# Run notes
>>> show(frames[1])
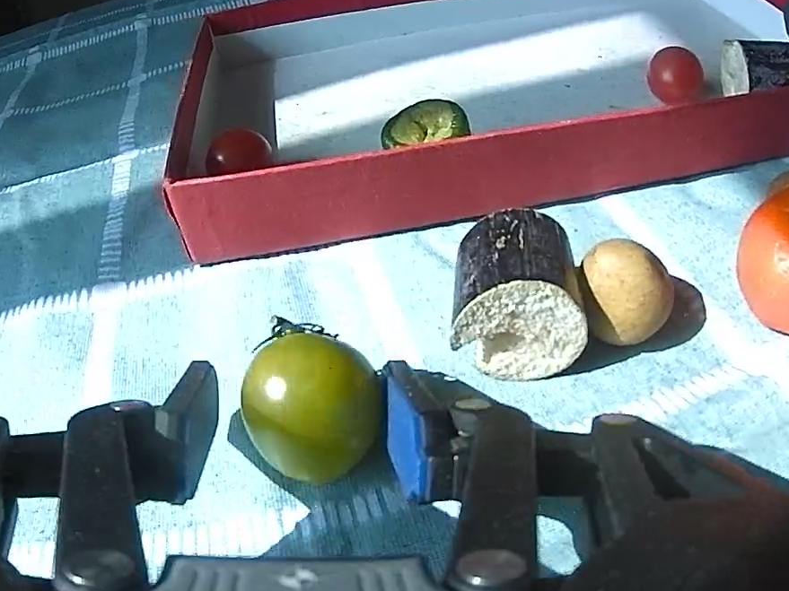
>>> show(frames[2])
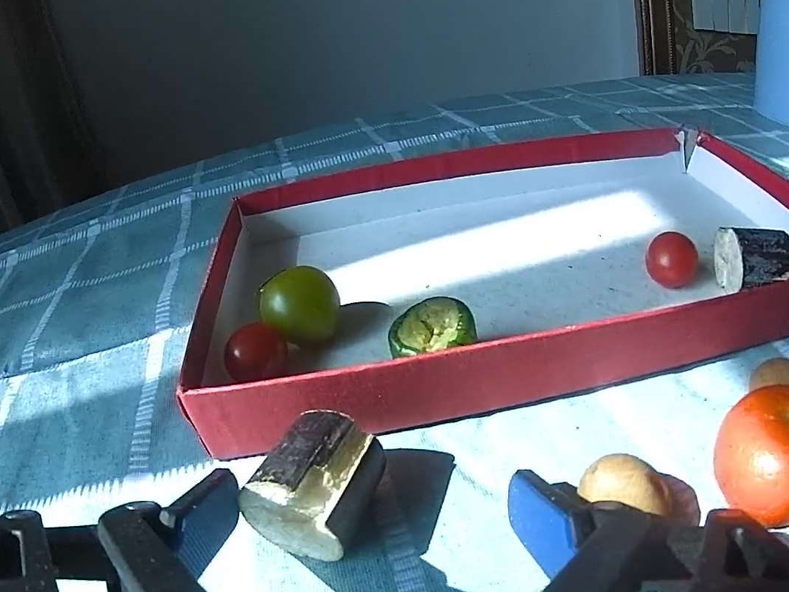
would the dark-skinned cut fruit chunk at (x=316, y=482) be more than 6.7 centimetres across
Nope.
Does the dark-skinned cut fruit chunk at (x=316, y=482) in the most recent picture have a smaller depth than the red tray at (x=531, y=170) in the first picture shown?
Yep.
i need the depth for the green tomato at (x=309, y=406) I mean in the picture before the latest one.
About 13.4 centimetres.
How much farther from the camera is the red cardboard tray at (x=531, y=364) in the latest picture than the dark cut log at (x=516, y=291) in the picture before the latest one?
2.6 centimetres.
